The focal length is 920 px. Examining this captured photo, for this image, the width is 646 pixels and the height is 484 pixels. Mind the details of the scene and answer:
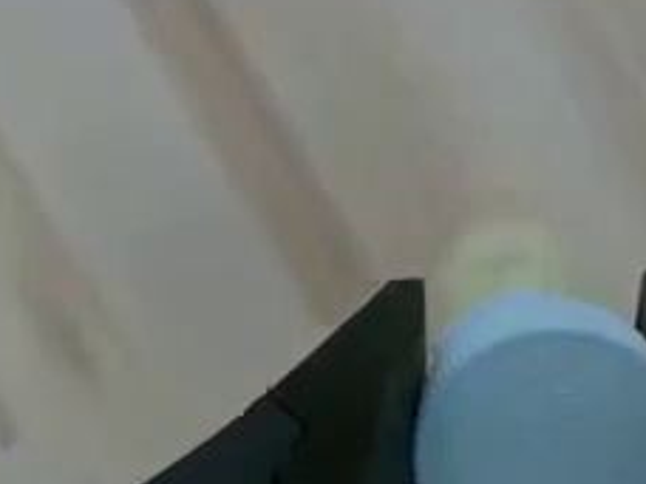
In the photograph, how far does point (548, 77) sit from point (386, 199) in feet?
0.132

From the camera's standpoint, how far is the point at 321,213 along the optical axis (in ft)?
0.758

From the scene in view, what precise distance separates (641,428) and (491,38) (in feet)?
0.366

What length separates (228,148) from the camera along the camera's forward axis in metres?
0.232

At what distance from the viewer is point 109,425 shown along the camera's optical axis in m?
0.243

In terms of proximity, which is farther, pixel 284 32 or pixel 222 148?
pixel 222 148

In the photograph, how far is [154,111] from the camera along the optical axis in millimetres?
233

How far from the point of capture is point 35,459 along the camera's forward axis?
246 millimetres

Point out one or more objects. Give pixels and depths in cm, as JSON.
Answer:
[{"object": "white-capped bottle", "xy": [553, 434], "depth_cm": 8.2}]

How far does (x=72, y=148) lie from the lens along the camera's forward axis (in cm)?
23.6

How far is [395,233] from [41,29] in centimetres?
10.9

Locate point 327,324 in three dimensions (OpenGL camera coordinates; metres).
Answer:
(0.002, -0.020, -0.234)

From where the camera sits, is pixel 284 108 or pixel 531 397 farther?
pixel 284 108

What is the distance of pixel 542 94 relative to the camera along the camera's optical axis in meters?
0.178

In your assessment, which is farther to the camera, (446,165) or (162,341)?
(162,341)

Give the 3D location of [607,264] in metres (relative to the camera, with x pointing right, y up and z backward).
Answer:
(0.057, -0.005, -0.180)

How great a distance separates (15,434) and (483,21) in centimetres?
15.6

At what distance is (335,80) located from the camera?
0.597 feet
